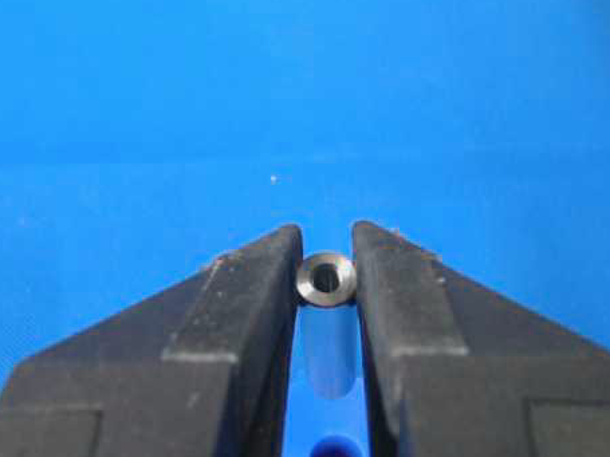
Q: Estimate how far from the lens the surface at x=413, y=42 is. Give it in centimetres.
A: 39.1 centimetres
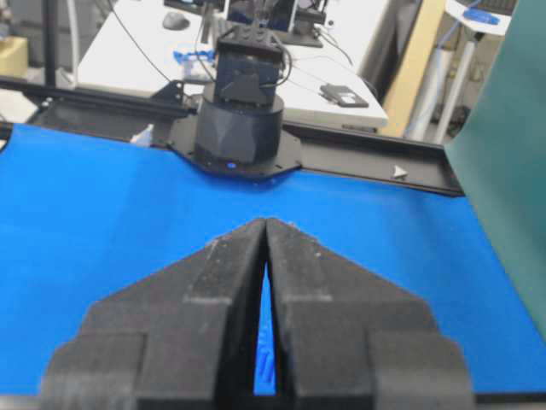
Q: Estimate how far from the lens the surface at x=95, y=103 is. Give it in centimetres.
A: 95.1 centimetres
